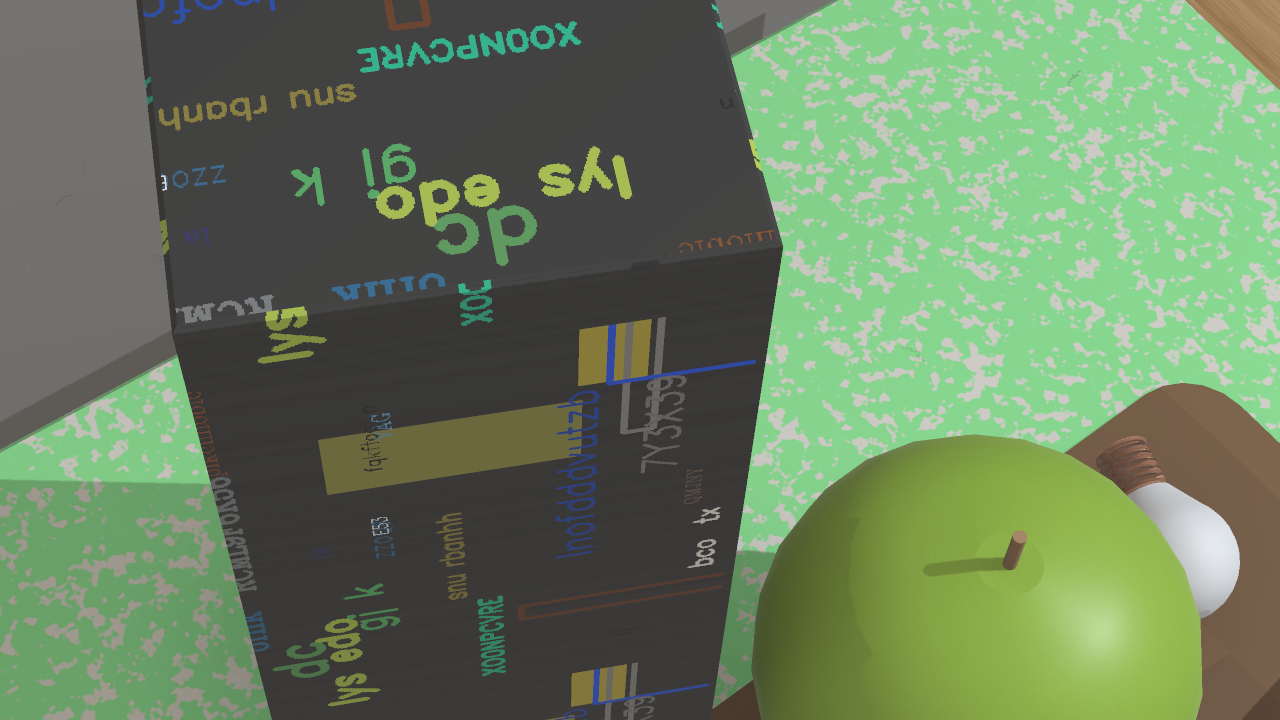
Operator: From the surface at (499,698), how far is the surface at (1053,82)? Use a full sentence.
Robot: The distance of the surface at (499,698) from the surface at (1053,82) is about 245 millimeters.
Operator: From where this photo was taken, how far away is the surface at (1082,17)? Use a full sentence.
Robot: The surface at (1082,17) is at a depth of 566 millimeters.
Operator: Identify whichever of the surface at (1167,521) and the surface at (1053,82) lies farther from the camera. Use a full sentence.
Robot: Between the surface at (1167,521) and the surface at (1053,82), the more distant from the lens is the surface at (1053,82).
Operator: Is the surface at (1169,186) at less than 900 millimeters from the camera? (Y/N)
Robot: Y
